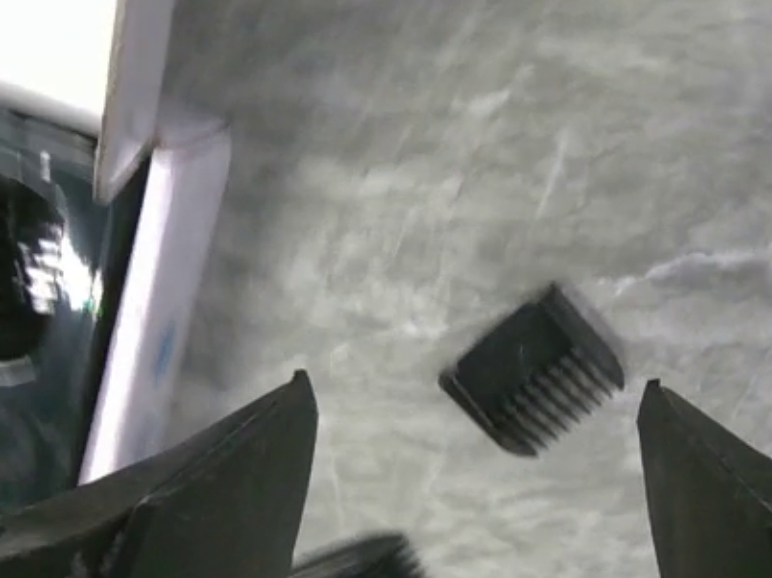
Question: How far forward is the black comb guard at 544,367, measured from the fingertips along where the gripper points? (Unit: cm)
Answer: 6.4

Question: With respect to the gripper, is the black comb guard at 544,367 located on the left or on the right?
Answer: right

